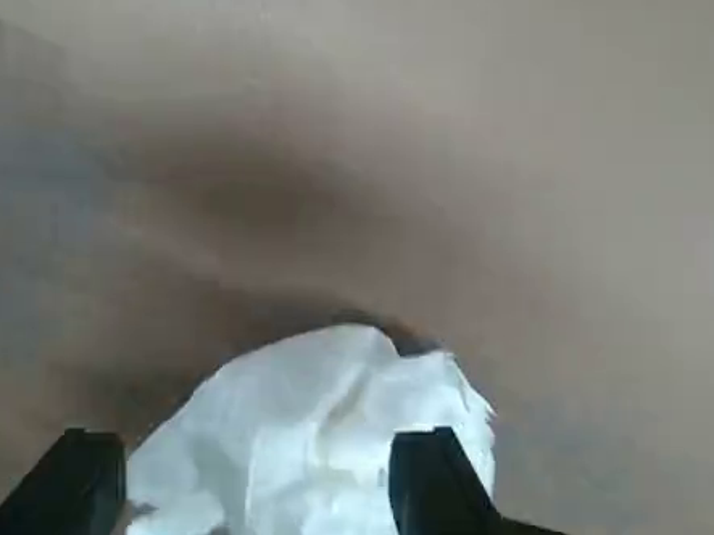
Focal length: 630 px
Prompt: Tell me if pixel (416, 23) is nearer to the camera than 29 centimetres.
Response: yep

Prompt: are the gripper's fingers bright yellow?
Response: no, they're black

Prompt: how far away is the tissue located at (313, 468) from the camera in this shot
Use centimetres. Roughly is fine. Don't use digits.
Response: nineteen centimetres

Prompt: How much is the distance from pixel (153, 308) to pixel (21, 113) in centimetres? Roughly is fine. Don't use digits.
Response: eight centimetres

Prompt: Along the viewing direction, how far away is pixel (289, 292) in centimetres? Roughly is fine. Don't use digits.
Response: twenty-one centimetres

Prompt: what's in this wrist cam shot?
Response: A crumpled white tissue or thin cloth sits at the gripper's two black fingers, with a blurry brownish-grey background behind it.

